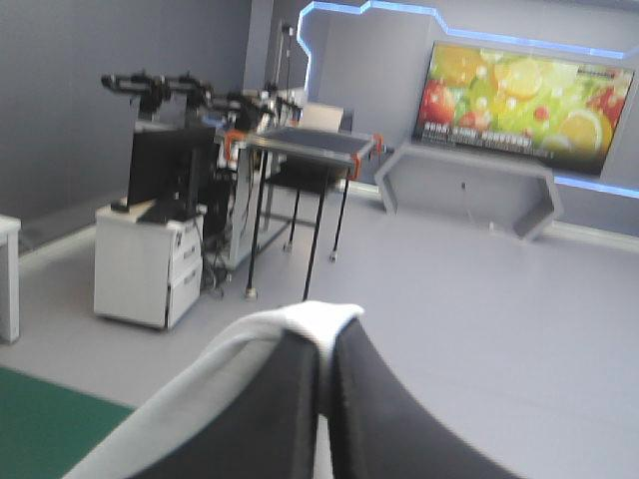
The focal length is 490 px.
Operator: Estimate how far from the lens the surface at x=249, y=26 is.
Robot: 5.15 m.
Operator: Next, the distance between the surface at x=170, y=166 and the surface at x=635, y=211.
Robot: 4.55 m.
Operator: For this image, determine the depth of the surface at x=170, y=166.
Robot: 2.42 m.
Operator: Roughly how far is the surface at x=228, y=269 from the surface at x=587, y=188 in the actual scene?
Robot: 3.72 m.
Operator: is the surface at x=228, y=269 closer than 1.6 m to the camera
Robot: No.
Operator: Please compare the surface at x=24, y=101 and the surface at x=635, y=211 and say which is nearer to the camera.
Robot: The surface at x=24, y=101.
Operator: How far does the surface at x=637, y=399 lie from the point of view of this shot?
Robot: 2.50 m.
Operator: Is the surface at x=587, y=188 less than 7 m out from the lens?
Robot: Yes.
